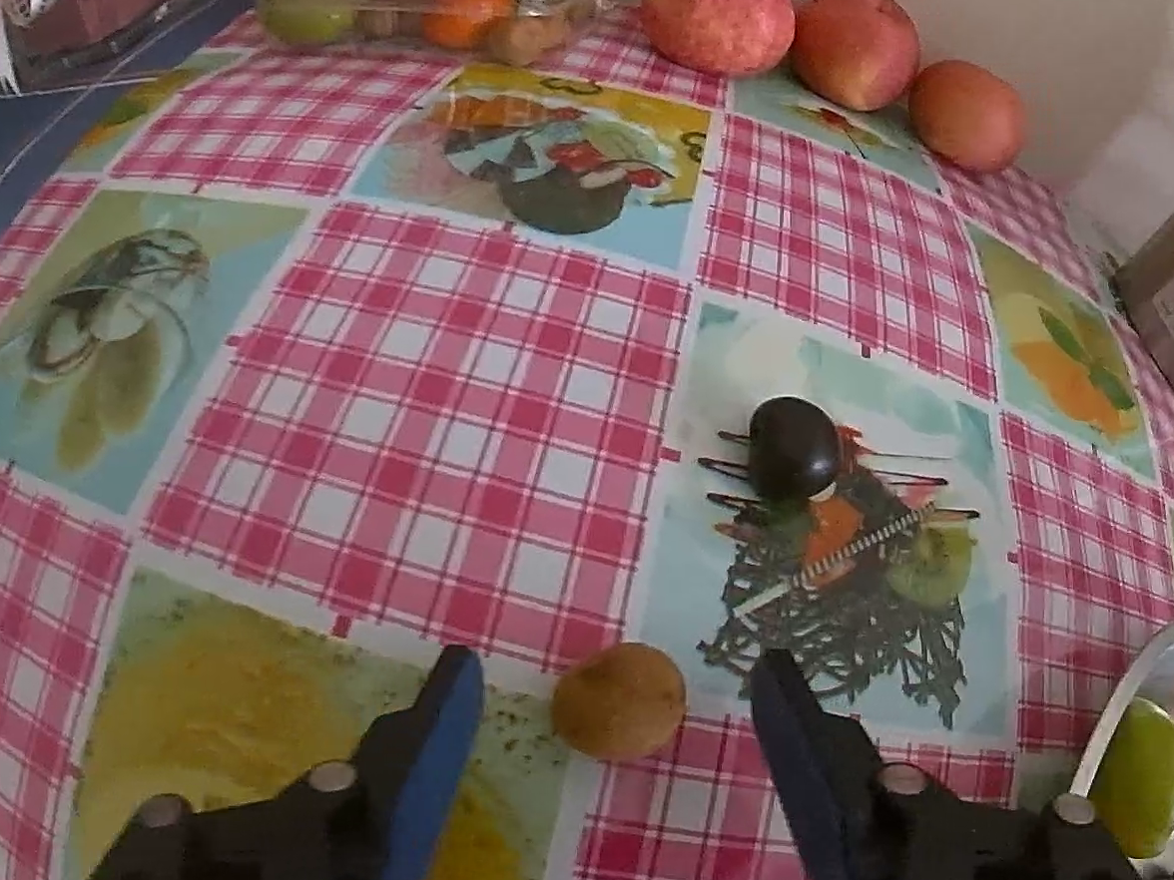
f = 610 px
Find the true width of the brown fruit at [613, 707]. Report lengths in m. Return JSON.

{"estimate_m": 0.026}

How far back from the lens is the brown fruit at [613, 707]? Report lengths in m. Return JSON.

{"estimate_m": 0.112}

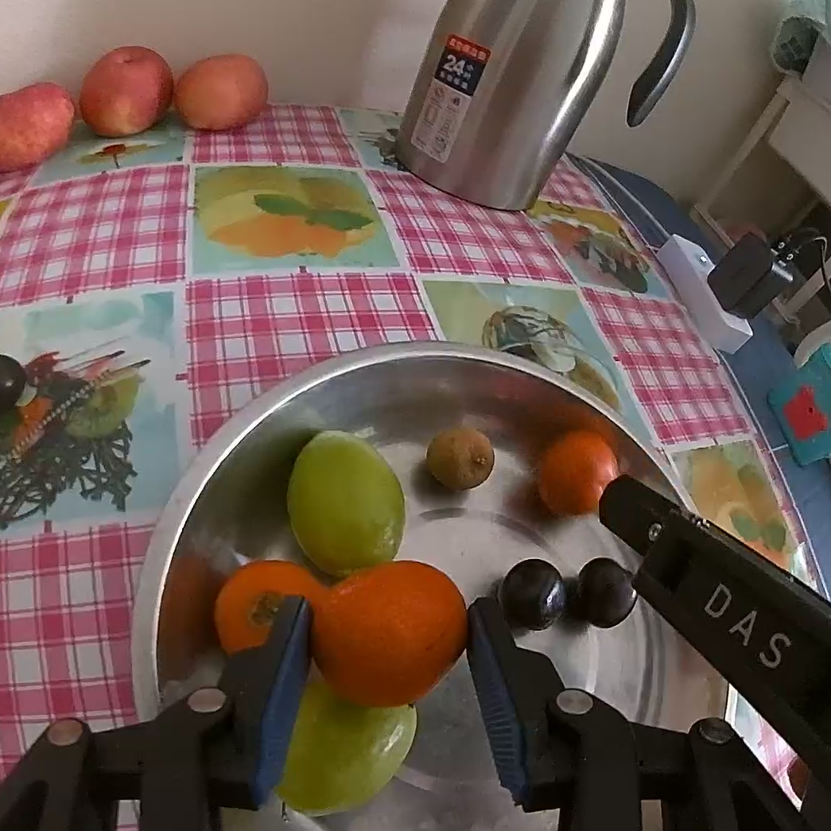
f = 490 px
Find the true width of the small brown fruit at [461, 453]. Report lengths in m. Return JSON.

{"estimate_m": 0.027}

How far back from the lens is the small brown fruit at [461, 453]? Report lengths in m. Return JSON.

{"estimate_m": 0.186}

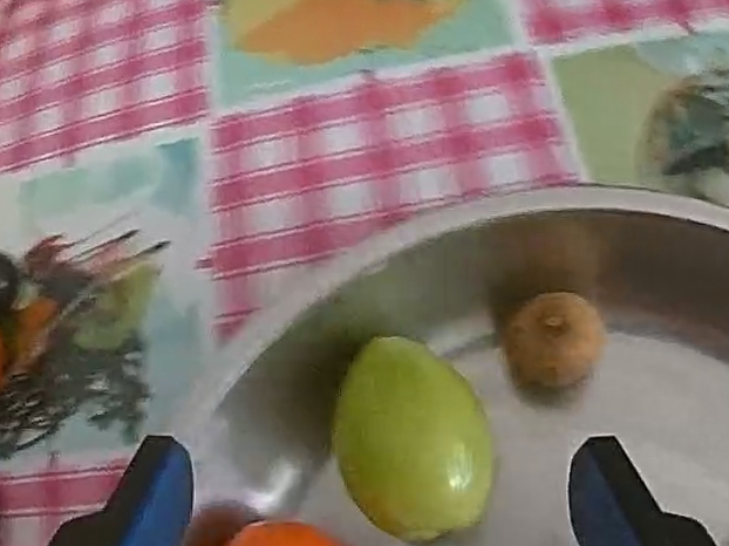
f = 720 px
Find the true width of the small brown round fruit at [557, 335]. Report lengths in m. Return JSON.

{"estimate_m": 0.027}

How far back from the lens is the small brown round fruit at [557, 335]? Report lengths in m. Return JSON.

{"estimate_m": 0.183}

